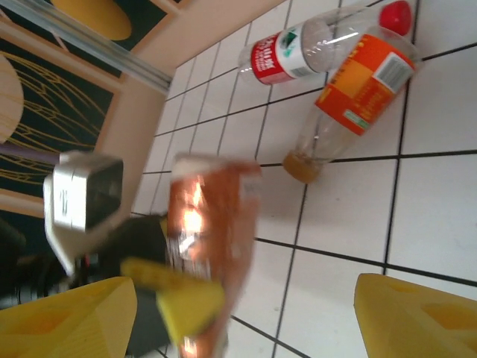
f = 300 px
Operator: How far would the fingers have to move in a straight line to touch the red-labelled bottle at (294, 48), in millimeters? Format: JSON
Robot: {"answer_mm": 325}
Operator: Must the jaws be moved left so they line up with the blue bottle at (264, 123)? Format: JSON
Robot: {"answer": null}
